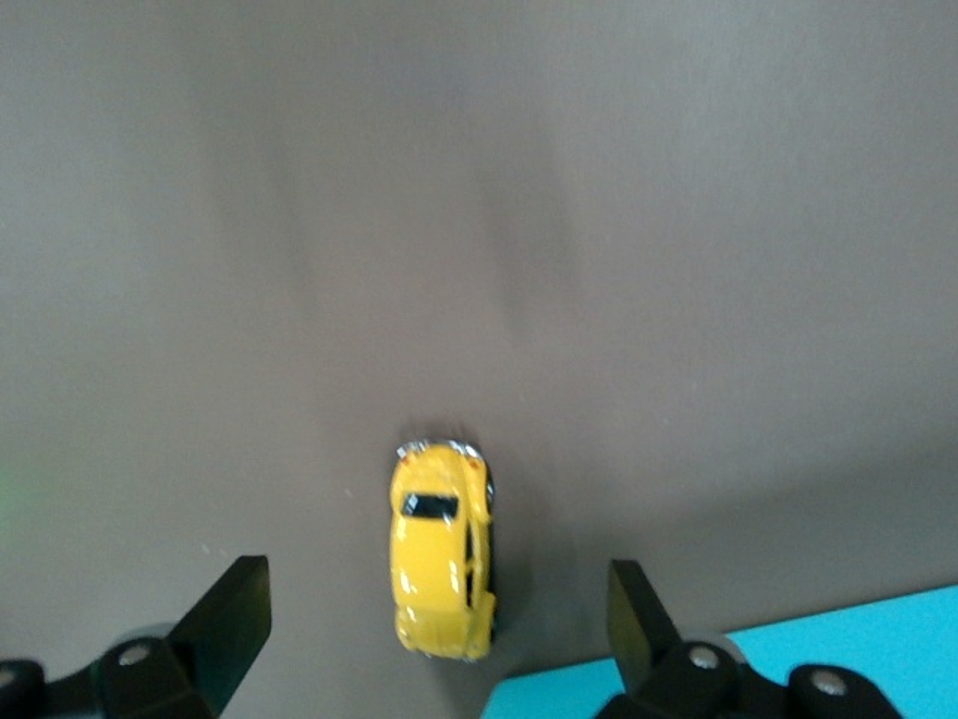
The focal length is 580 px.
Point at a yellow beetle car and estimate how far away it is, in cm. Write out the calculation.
Location: (439, 551)
Endpoints: (437, 443), (445, 658)
Size in pixels = sqrt((445 - 437)^2 + (658 - 443)^2) = 215 px
Real size: about 10.2 cm
Depth = focal length * real size / size in pixels = 580 * 10.2 / 215 = 27.5 cm
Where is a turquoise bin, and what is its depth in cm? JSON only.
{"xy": [777, 659], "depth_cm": 24.1}
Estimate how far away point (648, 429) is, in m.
0.259
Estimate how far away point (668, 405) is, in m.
0.255
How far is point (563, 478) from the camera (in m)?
0.272
